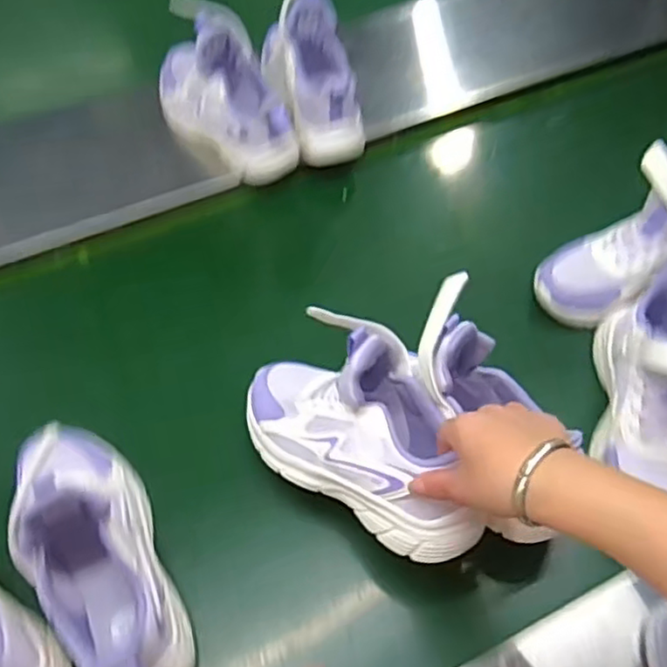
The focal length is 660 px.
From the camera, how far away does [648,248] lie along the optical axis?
655 mm

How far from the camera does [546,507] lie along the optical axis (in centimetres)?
36.4

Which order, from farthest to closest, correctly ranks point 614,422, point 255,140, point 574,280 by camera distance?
1. point 255,140
2. point 574,280
3. point 614,422

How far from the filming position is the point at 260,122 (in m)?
0.73

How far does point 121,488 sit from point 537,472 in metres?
0.34

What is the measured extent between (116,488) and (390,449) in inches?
9.10

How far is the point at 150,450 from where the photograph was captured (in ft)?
1.97

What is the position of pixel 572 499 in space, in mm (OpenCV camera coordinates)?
(129, 90, 356)

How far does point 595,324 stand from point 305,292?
30.8 centimetres

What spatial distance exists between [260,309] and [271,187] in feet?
0.58

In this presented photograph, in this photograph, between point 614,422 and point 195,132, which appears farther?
point 195,132

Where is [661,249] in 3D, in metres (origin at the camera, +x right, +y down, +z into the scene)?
(0.320, -0.082, 0.652)

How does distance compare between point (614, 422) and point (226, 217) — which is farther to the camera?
point (226, 217)

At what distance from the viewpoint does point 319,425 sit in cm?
52.3

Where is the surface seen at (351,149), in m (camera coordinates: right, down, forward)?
(0.021, -0.220, 0.797)

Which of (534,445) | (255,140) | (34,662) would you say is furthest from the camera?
(255,140)

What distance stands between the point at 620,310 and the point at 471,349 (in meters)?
0.22

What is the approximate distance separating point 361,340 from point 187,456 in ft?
0.75

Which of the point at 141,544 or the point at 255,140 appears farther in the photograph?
the point at 255,140

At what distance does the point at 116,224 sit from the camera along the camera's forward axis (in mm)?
757

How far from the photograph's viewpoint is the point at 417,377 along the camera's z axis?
0.52 m

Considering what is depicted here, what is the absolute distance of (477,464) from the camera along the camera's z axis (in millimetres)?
401

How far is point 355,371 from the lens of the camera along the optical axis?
0.48 m
